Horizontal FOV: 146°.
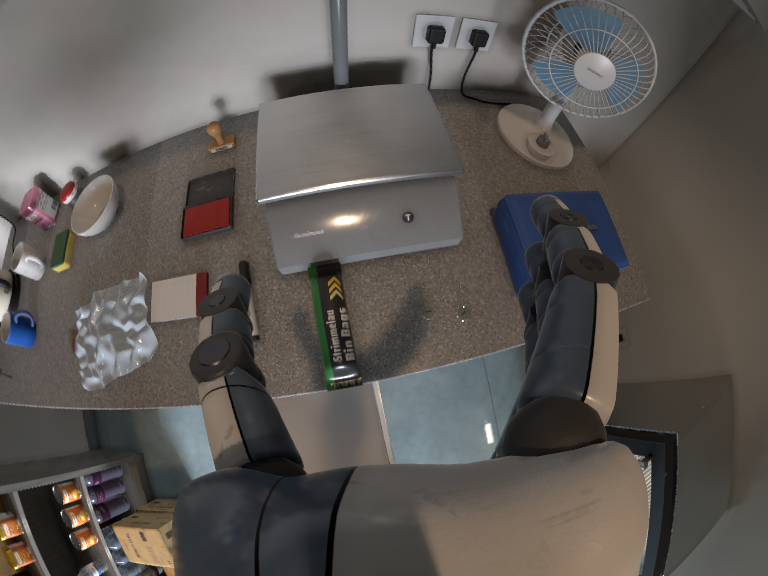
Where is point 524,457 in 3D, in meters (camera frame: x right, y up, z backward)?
(0.020, -0.024, -0.036)

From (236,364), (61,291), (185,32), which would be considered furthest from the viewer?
(61,291)

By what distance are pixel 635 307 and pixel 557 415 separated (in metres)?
1.471

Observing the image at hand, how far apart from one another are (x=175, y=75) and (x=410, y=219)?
57.6cm

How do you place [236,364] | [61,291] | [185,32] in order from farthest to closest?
[61,291] → [185,32] → [236,364]

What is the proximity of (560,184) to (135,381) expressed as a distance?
95.9 cm

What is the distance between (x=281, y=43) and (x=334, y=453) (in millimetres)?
1032

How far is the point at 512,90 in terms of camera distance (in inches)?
25.54

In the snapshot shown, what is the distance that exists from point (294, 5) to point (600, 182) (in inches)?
30.70

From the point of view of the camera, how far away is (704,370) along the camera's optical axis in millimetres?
642

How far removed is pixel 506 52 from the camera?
52.2 centimetres

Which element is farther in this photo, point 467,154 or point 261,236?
point 467,154

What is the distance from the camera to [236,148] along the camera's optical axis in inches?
21.46

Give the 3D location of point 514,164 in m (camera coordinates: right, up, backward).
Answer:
(0.282, 0.267, -0.574)

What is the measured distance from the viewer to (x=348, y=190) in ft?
1.412

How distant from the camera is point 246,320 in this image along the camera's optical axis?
114 millimetres

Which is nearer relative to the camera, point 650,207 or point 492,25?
point 492,25

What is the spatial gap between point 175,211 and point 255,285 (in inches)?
10.25

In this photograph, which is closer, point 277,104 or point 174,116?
point 277,104

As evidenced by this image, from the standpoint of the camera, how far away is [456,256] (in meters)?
0.505

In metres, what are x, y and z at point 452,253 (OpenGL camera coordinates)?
(0.117, 0.059, -0.506)

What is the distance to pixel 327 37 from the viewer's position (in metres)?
0.445

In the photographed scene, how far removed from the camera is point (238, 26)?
14.26 inches
